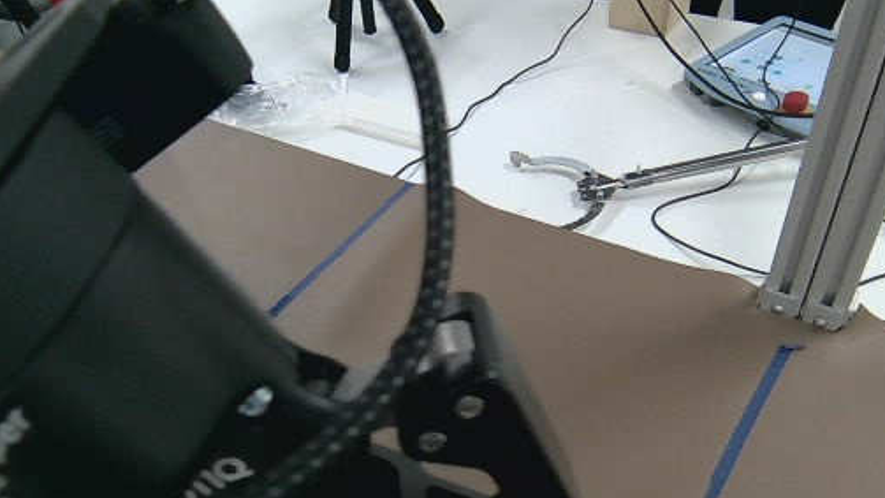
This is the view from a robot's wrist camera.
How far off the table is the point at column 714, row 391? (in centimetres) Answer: 0.0 cm
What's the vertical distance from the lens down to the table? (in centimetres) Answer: 49.2 cm
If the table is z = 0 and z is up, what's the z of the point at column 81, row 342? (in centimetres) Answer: 40.1 cm
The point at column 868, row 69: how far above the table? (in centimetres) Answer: 21.9 cm
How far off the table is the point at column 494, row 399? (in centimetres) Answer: 36.6 cm
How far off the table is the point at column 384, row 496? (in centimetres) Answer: 34.2 cm
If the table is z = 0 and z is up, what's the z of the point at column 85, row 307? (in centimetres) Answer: 40.5 cm
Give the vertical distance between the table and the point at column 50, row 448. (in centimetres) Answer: 38.8 cm
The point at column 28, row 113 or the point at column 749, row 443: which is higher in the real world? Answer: the point at column 28, row 113
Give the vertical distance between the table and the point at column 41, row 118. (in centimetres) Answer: 42.9 cm
